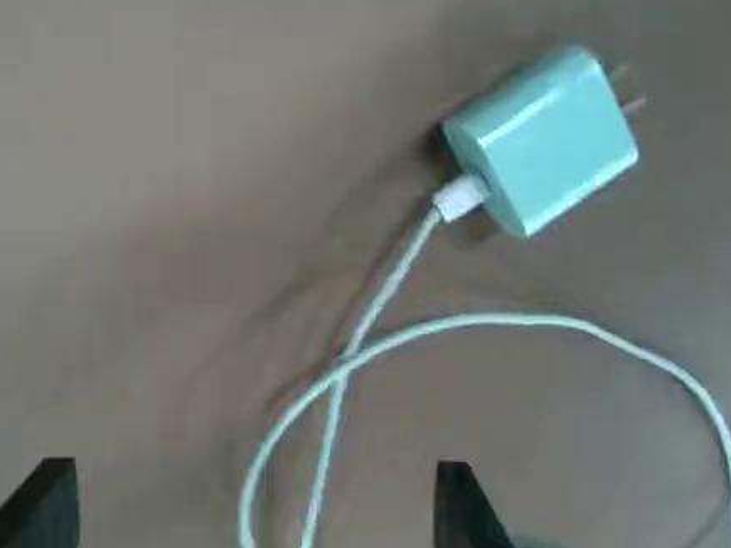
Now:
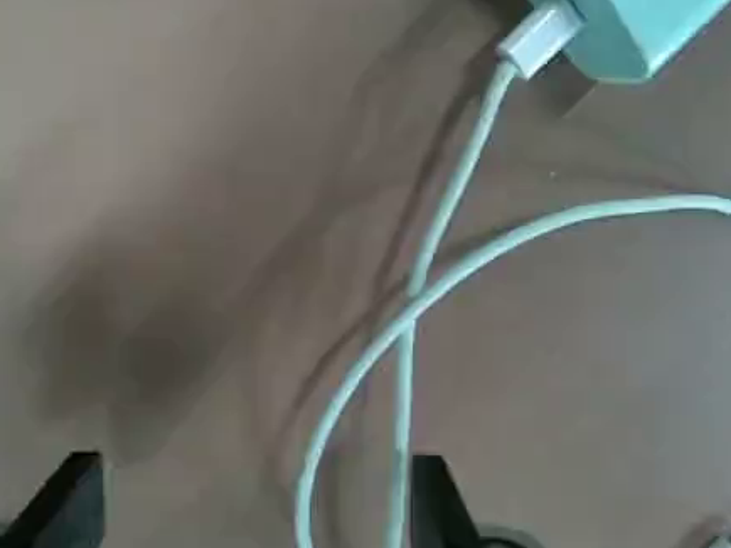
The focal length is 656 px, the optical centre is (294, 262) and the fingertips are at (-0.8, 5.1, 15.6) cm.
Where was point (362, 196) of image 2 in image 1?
[324, 277]
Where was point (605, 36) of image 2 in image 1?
[502, 204]
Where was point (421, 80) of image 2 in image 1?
[377, 208]
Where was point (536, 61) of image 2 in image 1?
[455, 212]
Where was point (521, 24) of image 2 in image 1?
[447, 185]
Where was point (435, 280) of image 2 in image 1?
[368, 346]
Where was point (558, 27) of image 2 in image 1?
[472, 192]
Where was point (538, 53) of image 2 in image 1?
[456, 207]
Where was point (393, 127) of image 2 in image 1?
[352, 237]
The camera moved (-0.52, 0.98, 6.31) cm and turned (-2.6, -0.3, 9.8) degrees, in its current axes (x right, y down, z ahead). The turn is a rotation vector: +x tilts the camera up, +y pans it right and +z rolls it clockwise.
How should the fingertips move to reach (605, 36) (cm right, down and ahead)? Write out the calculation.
Same point in image 1: (502, 204)
Lens distortion: small
Corrected for the turn = (502, 204) rotated by (2.6, 0.3, -9.8) degrees = (492, 139)
Parallax in x = 492 - 605 = -113 px
Pixels from centre = 492 - 294 = 198 px
Depth = (focal length · move right - pixels from centre · move ahead) / parallax = (656 · (-0.52) - 198 · 6.31) / (-113) = (-341.12 - 1249.38) / (-113) = -1590.5 / (-113) = 14.1 cm
Right of the camera = (x - centre x) · depth / focal length = (605 - 294) · 14.1 / 656 = 6.7 cm
Down from the camera = (y - centre y) · depth / focal length = (36 - 262) · 14.1 / 656 = -4.9 cm
From the fingertips = (right, down, depth) - fingertips = (6.7, -4.9, 14.1) - (-0.8, 5.1, 15.6) = (7.5, -10.0, -1.5) cm
Between the fingers? no
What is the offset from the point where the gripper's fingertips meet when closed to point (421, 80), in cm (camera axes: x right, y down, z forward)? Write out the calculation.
Same point in image 1: (377, 208)
Lens distortion: small
Corrected for the turn = (377, 208) rotated by (2.6, 0.3, -9.8) degrees = (368, 164)
Parallax in y = 164 - 80 = 84 px
Pixels from centre = 164 - 262 = -98 px
Depth = (focal length · move down - pixels from centre · move ahead) / parallax = (656 · 0.98 - (-98) · 6.31) / 84 = (642.88 - (-618.38)) / 84 = 1261.26 / 84 = 15.0 cm
Right of the camera = (x - centre x) · depth / focal length = (421 - 294) · 15.0 / 656 = 2.9 cm
Down from the camera = (y - centre y) · depth / focal length = (80 - 262) · 15.0 / 656 = -4.2 cm
From the fingertips = (right, down, depth) - fingertips = (2.9, -4.2, 15.0) - (-0.8, 5.1, 15.6) = (3.7, -9.3, -0.6) cm
Between the fingers? no
